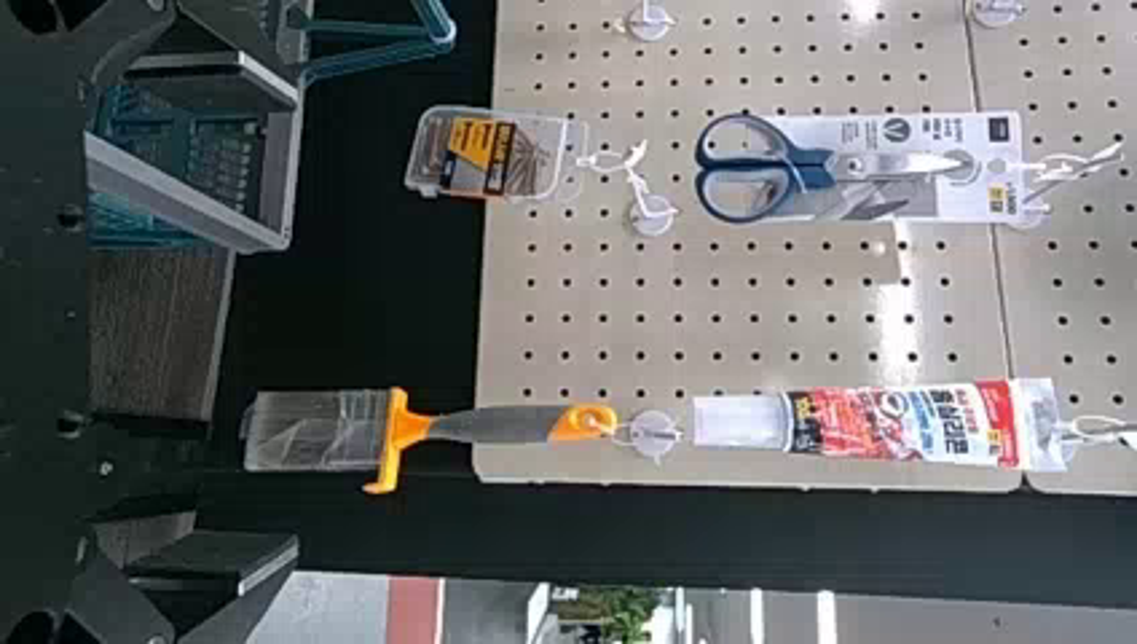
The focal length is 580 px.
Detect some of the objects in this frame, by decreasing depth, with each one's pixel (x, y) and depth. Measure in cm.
1. beige pegboard: [1065, 65]; 46.6 cm
2. beige pegboard: [577, 307]; 46.3 cm
3. white hook: [652, 433]; 42.7 cm
4. blue-handled scissors: [773, 167]; 38.2 cm
5. orange and gray scraper: [339, 430]; 36.7 cm
6. red and white tube: [1014, 425]; 33.1 cm

